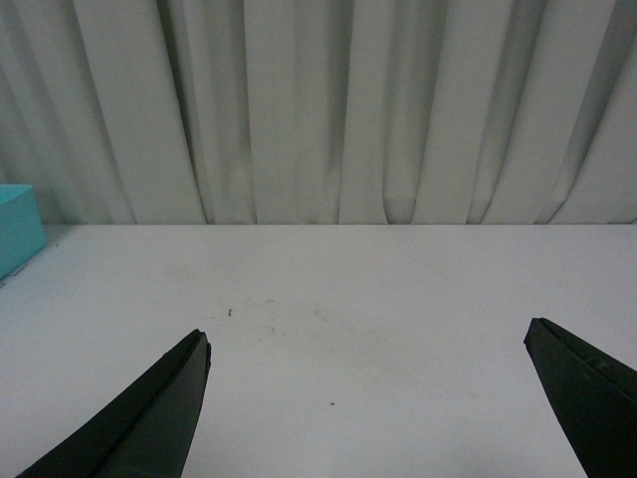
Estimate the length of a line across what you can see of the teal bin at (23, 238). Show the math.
True span ≈ 11.8 cm
Edges: (23, 185), (23, 263)
Apparent span = 263 - 185 = 78 px
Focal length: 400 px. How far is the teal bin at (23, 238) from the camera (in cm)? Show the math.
Depth = focal length * true span / apparent span = 400 * 11.8 / 78 = 60.5 cm
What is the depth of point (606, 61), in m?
0.54
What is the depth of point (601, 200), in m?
0.64
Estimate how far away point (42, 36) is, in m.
0.51
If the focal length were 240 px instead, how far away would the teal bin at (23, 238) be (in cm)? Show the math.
Depth = focal length * true span / apparent span = 240 * 11.8 / 78 = 36.3 cm
